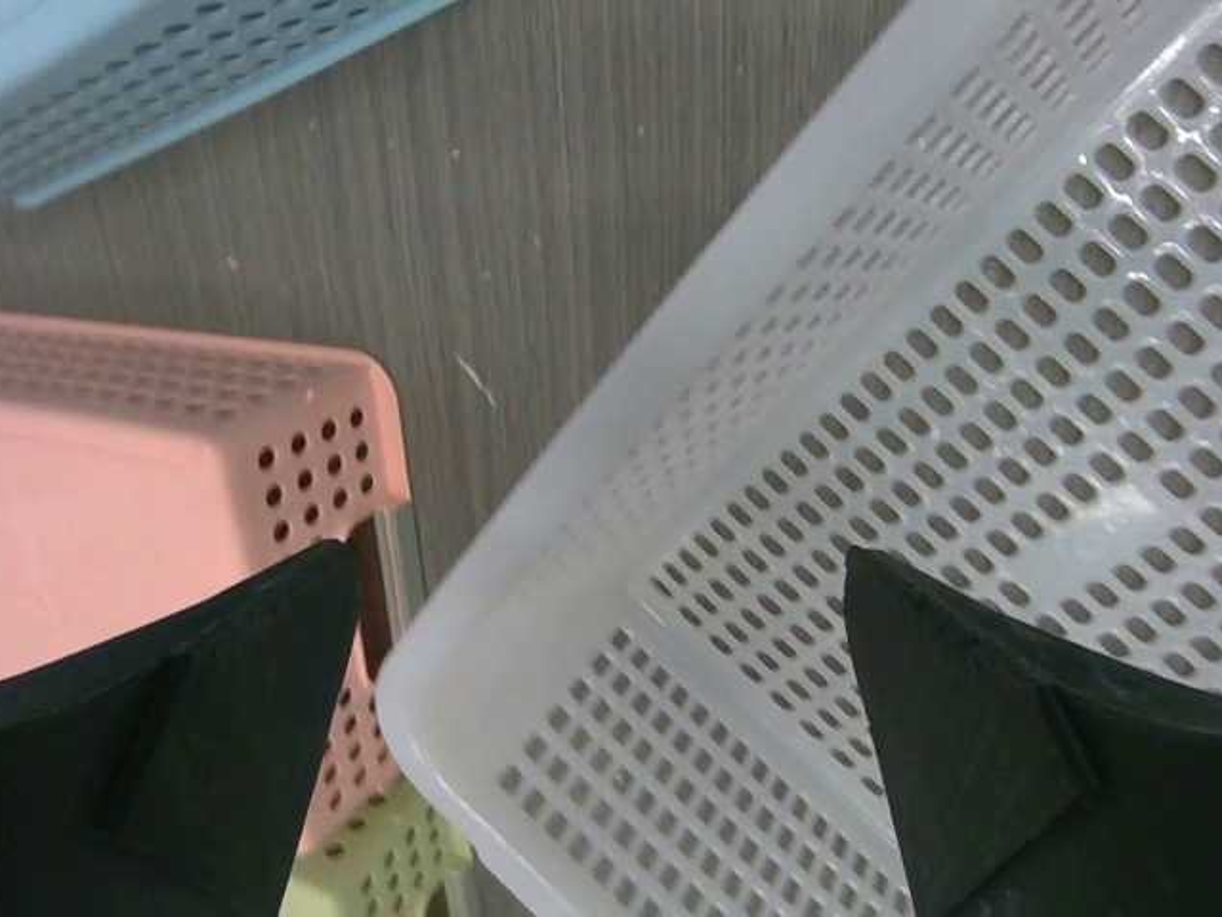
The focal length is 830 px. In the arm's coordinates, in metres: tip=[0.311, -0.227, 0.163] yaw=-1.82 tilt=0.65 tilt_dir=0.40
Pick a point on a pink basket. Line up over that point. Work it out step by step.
Pink basket: pixel (75, 467)
Where the gripper would land: (754, 406)
Offset right in the picture ~ -0.245 m
Offset up in the picture ~ -0.043 m
Picture right, in the arm's axes = (cos(yaw), sin(yaw)) = (cos(-1.82), sin(-1.82)) = (-0.247, -0.969)
Picture up, in the arm's axes = (-sin(yaw), cos(yaw)) = (0.969, -0.247)
Move = offset right * picture right + offset up * picture up = -0.245 * (-0.247, -0.969) + (-0.043) * (0.969, -0.247) = (0.019, 0.248) m
Target = tip + move = (0.311, -0.227) + (0.019, 0.248) = (0.330, 0.021) m
Length of the move = sqrt(0.019**2 + 0.248**2) = 0.249 m
Already lined up (within 0.02 m)? 0.249 >= 0.02, so no
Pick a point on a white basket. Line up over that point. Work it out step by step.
White basket: pixel (1026, 352)
Where the gripper would land: (754, 406)
Offset right in the picture ~ 0.069 m
Offset up in the picture ~ 0.016 m
Picture right, in the arm's axes = (cos(yaw), sin(yaw)) = (cos(-1.82), sin(-1.82)) = (-0.247, -0.969)
Picture up, in the arm's axes = (-sin(yaw), cos(yaw)) = (0.969, -0.247)
Move = offset right * picture right + offset up * picture up = 0.069 * (-0.247, -0.969) + 0.016 * (0.969, -0.247) = (-0.002, -0.071) m
Target = tip + move = (0.311, -0.227) + (-0.002, -0.071) = (0.309, -0.298) m
Length of the move = sqrt((-0.002)**2 + (-0.071)**2) = 0.071 m
Already lined up (within 0.02 m)? 0.071 >= 0.02, so no
